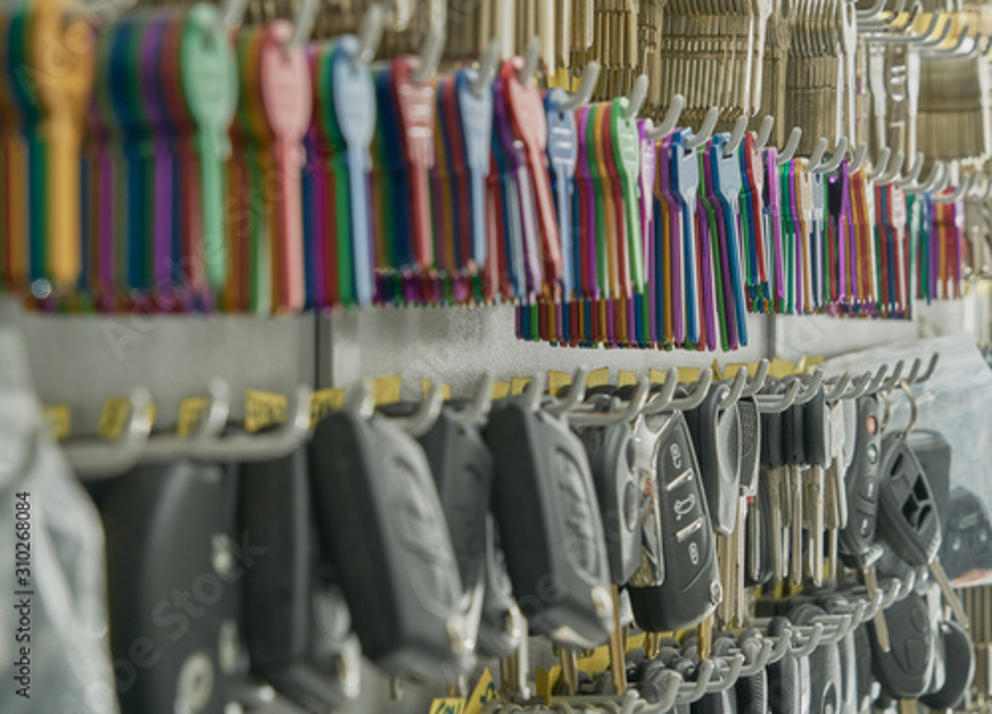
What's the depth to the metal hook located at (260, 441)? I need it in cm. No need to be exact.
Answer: Approx. 55 cm.
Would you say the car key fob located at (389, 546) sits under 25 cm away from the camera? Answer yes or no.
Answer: No.
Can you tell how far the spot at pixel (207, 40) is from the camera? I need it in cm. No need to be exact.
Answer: Approx. 50 cm.
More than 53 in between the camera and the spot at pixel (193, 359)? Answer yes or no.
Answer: No.
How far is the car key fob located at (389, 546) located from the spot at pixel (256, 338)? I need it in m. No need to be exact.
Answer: Approx. 0.12 m.
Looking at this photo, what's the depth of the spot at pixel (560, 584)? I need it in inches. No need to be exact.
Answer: Approx. 24 in.
